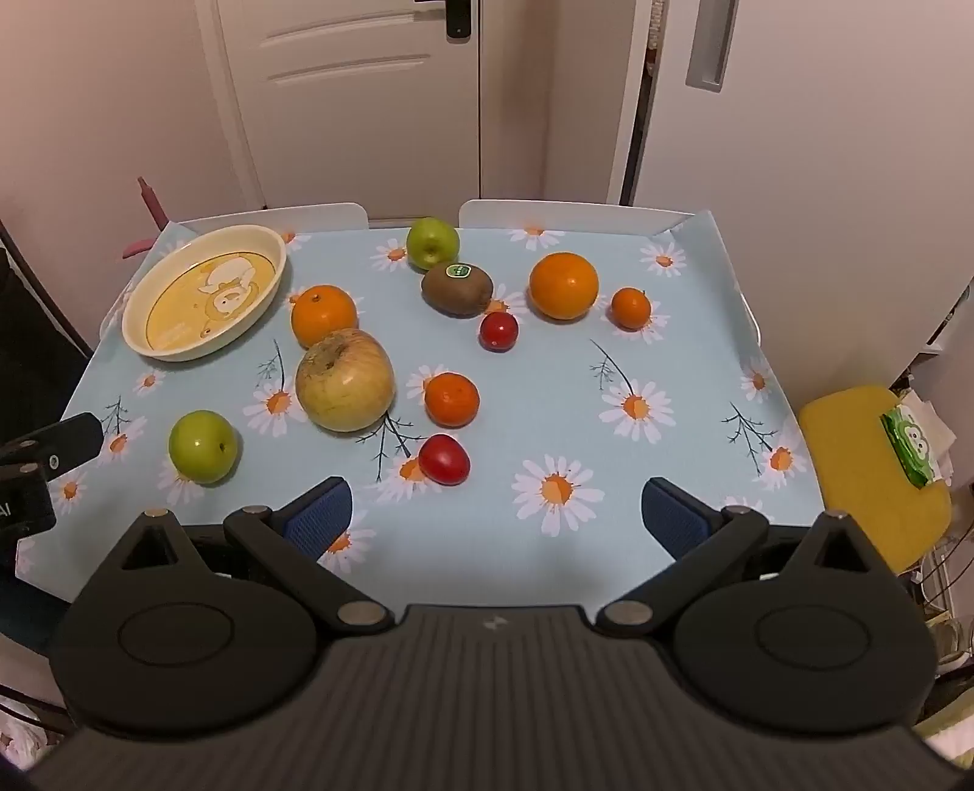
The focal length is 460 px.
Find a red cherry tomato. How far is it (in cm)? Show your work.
Pixel: (444, 459)
Edges: (425, 442), (463, 481)
Size in pixels = √((463 - 425)² + (481 - 442)²) = 54 px
Physical size ≈ 3.6 cm
Depth = focal length · physical size / size in pixels = 460 · 3.6 / 54 = 30.7 cm
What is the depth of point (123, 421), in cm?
32.3
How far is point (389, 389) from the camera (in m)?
0.306
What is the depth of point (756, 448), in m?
0.321
